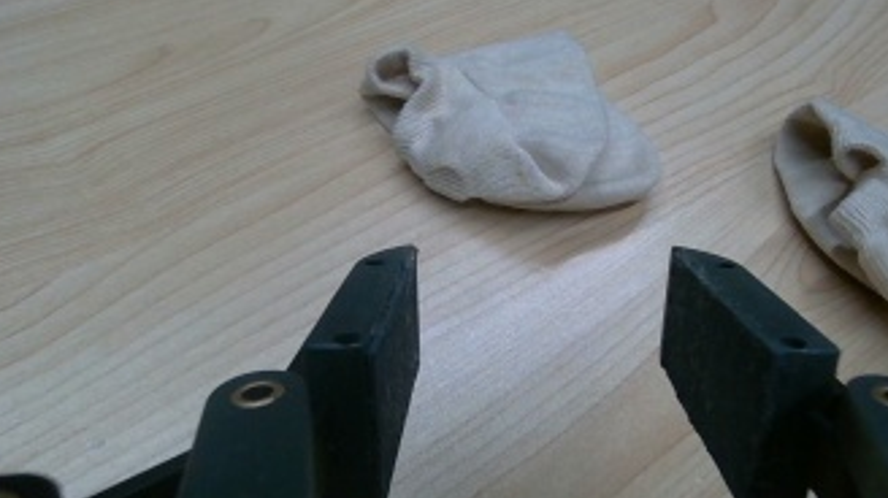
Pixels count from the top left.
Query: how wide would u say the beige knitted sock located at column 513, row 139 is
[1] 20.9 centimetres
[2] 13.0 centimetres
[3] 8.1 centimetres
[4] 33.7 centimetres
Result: 3
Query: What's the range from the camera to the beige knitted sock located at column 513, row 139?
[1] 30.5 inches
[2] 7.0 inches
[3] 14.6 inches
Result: 2
